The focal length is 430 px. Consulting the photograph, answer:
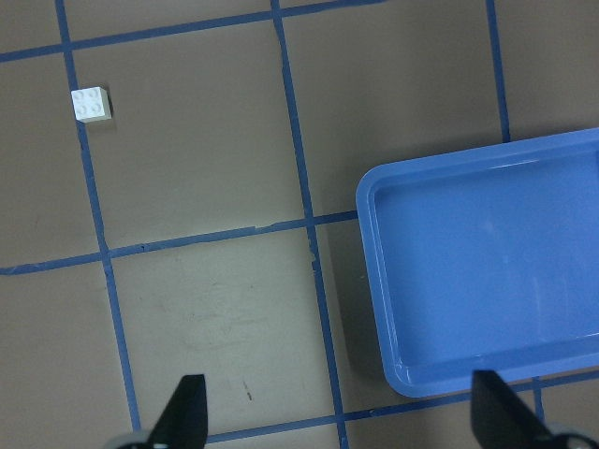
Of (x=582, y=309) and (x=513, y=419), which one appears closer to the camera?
(x=513, y=419)

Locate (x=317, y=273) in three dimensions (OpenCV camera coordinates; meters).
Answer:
(0.019, 0.055, 0.508)

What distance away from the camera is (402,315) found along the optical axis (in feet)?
1.677

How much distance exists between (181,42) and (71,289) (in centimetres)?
31.2

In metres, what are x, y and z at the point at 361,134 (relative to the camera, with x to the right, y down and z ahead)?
(0.069, -0.106, 0.500)

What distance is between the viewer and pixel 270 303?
510 mm

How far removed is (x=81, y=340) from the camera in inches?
20.05

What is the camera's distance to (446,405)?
1.704 ft

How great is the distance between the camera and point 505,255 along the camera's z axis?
50.8cm

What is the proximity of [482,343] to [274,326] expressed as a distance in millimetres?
247

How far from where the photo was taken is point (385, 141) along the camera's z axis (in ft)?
1.642

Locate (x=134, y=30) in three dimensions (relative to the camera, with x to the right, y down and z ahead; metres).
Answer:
(-0.190, -0.222, 0.491)

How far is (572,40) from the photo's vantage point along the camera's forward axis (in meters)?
0.496

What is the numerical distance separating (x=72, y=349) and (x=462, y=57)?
566mm

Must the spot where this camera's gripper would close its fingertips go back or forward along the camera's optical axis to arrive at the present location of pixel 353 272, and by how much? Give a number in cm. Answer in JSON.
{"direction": "forward", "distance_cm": 34.9}

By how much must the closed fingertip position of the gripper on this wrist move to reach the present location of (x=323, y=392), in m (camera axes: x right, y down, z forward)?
(0.013, 0.140, 0.357)

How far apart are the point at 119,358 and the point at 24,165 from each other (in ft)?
0.818

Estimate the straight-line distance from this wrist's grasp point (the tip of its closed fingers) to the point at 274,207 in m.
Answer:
0.355

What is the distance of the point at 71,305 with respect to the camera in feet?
1.662

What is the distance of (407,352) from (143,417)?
0.323 metres

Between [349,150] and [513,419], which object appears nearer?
[513,419]

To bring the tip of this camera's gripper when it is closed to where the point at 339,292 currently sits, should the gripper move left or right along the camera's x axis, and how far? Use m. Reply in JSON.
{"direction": "right", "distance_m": 0.031}

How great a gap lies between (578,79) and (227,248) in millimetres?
450

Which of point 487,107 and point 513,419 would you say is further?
point 487,107

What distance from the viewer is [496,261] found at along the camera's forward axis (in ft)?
1.668
